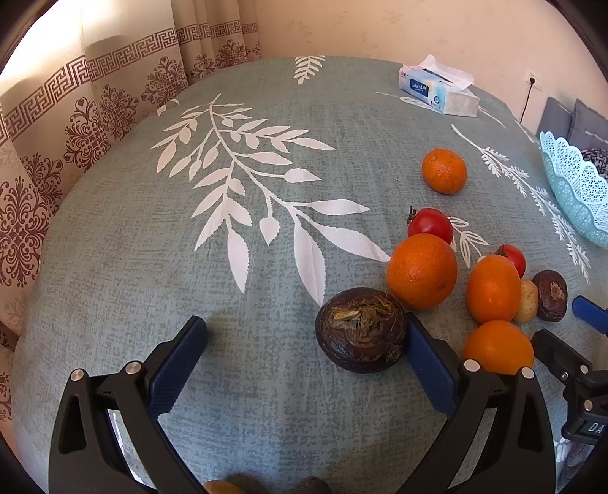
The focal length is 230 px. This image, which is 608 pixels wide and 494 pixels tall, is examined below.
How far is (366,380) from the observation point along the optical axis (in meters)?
0.093

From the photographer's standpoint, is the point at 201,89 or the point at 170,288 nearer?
the point at 170,288

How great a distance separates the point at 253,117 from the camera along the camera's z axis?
0.248m

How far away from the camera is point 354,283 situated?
126mm

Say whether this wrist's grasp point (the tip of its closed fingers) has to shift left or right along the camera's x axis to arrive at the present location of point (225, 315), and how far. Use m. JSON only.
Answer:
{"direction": "left", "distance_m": 0.039}

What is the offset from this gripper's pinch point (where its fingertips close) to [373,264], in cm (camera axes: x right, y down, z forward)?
(4.2, -2.7, 0.2)

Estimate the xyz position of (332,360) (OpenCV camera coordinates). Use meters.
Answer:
(0.013, 0.046, 0.091)

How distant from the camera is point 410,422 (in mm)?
78

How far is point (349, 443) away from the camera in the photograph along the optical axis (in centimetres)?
7.6

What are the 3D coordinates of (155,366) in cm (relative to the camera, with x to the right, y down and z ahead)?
(-5.2, 4.2, 6.5)

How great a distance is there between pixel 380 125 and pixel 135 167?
11.03 inches

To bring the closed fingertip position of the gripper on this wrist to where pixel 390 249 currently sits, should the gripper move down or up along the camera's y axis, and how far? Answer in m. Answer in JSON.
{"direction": "up", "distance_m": 0.036}

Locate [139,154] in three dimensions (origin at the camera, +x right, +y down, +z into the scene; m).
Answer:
(-0.196, -0.117, 0.216)

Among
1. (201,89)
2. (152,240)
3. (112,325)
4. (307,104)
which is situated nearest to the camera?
(112,325)

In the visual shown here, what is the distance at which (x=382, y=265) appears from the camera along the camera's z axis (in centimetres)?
13.1

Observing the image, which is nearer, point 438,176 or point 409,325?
point 409,325

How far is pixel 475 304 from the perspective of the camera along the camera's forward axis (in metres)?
0.100

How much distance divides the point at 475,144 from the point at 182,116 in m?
0.405

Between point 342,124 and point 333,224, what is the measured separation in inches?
5.86

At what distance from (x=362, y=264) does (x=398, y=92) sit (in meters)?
0.346

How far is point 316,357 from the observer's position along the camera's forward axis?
102 millimetres

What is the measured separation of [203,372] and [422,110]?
38.0 centimetres

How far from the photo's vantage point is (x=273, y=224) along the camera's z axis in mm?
153

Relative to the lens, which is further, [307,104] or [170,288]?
[307,104]

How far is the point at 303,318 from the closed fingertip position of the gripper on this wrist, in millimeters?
17

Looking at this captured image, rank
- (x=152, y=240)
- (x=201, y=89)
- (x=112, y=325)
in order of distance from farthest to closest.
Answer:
(x=201, y=89), (x=152, y=240), (x=112, y=325)

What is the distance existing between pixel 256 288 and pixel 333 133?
0.179 meters
